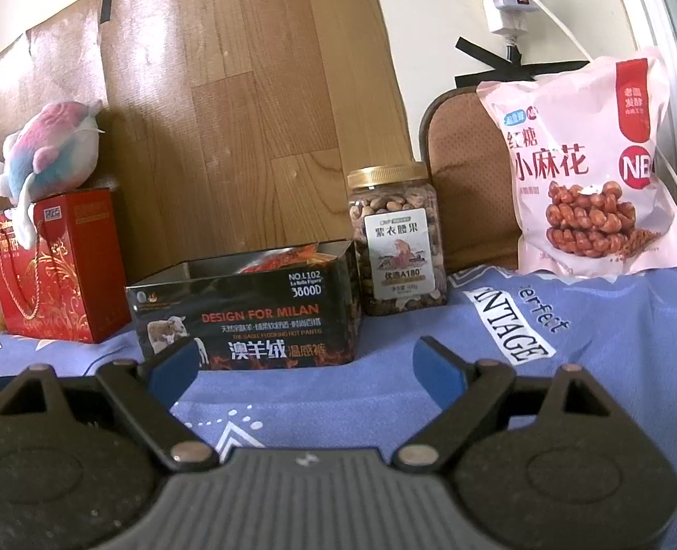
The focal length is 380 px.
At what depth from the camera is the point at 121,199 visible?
1.626ft

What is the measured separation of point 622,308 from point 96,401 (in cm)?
35.0

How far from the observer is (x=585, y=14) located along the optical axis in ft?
1.232

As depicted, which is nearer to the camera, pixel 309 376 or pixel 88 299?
pixel 309 376

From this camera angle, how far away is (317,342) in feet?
0.985

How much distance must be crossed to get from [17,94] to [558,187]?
849 millimetres

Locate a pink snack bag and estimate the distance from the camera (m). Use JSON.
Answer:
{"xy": [588, 168], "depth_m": 0.317}

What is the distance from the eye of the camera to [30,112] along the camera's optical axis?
0.458m

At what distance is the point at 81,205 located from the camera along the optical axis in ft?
1.318

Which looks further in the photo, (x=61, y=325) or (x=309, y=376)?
(x=61, y=325)

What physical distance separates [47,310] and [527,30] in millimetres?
739

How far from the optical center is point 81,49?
42.8 centimetres

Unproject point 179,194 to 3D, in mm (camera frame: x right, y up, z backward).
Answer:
(-219, 110, -489)

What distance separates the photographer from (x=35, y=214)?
1.233ft

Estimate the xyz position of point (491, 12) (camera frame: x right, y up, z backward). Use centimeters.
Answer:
(20.1, 32.2, -37.0)

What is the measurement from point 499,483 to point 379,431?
170mm

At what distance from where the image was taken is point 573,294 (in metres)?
0.309
